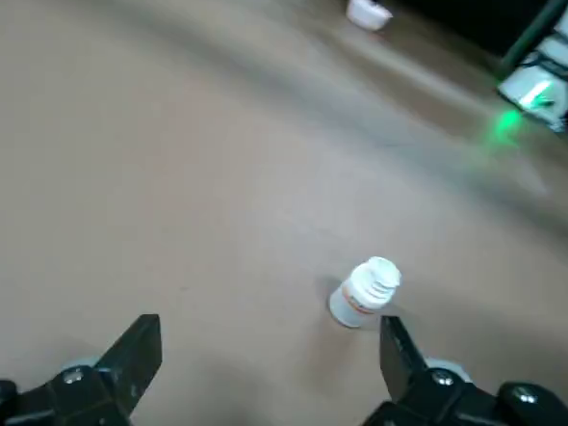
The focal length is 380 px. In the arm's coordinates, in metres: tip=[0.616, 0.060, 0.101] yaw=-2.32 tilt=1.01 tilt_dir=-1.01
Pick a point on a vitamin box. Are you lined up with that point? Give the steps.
Vitamin box: pixel (366, 292)
Spot straight below the gripper: (216, 400)
Gap right in the picture ≈ 0.088 m
Gap up in the picture ≈ 0.074 m
Picture right, in the arm's axes = (cos(yaw), sin(yaw)) = (cos(-2.32), sin(-2.32)) = (-0.681, -0.732)
Picture up, in the arm's axes = (-sin(yaw), cos(yaw)) = (0.732, -0.681)
Move = gap right * picture right + gap up * picture up = 0.088 * (-0.681, -0.732) + 0.074 * (0.732, -0.681) = (-0.006, -0.115) m
Goal = tip + move = (0.616, 0.060) + (-0.006, -0.115) = (0.610, -0.055) m
Length of the move = sqrt((-0.006)^2 + (-0.115)^2) = 0.115 m
Lined up (within 0.02 m)? 0.115 >= 0.02, so no
